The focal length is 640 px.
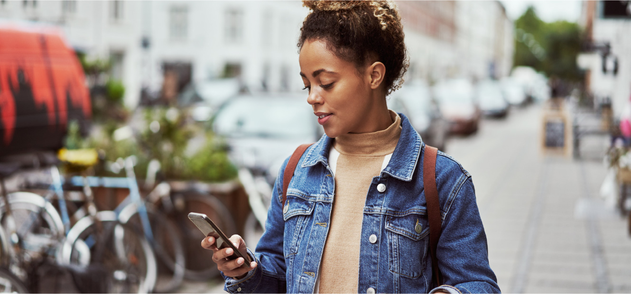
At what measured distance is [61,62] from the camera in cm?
1056

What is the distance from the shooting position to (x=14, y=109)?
9352 mm

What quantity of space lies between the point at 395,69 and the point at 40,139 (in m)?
9.50

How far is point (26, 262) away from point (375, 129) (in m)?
3.54

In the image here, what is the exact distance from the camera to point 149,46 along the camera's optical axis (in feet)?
99.1

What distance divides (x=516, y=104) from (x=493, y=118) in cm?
1263

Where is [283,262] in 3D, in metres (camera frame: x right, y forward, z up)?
(-0.09, 1.85, -0.34)

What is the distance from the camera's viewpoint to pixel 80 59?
21453mm

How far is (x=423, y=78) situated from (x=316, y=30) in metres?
53.4

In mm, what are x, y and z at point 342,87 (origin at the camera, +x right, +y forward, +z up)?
(68, 1594, 148)

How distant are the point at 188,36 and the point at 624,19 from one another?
28239mm

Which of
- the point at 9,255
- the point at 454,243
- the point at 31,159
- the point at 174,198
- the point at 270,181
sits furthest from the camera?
the point at 31,159

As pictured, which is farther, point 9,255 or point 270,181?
point 270,181

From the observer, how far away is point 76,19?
577 inches

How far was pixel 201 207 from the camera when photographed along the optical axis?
17.4 feet

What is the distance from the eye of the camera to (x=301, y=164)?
5.88ft

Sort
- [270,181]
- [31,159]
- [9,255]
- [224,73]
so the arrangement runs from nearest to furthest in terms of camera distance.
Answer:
[9,255], [270,181], [31,159], [224,73]

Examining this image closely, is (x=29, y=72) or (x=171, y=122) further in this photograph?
(x=29, y=72)

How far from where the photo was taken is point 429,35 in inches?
2234

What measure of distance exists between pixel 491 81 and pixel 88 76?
67.7 ft

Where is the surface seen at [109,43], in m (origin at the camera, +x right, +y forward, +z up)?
(-7.69, 23.75, 3.85)

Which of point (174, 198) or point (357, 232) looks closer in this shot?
point (357, 232)

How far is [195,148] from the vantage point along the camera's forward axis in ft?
19.4
